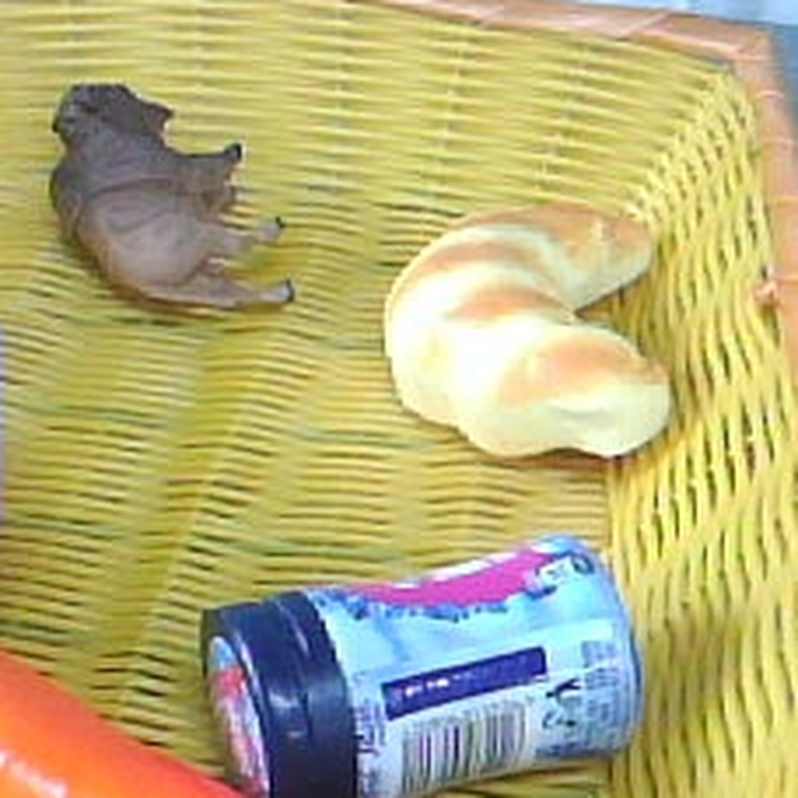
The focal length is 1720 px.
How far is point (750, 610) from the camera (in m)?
0.351
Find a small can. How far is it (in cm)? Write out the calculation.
Position in the image: (372, 694)
Edges: (223, 727), (633, 634)
Span in the image = sqrt((633 - 223)**2 + (727 - 634)**2) = 420 px
Real span ~ 8.3 cm
Depth = focal length * real span / span in the image = 1720 * 8.3 / 420 = 34.0 cm
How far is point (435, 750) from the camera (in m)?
0.336
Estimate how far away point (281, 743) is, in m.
0.329
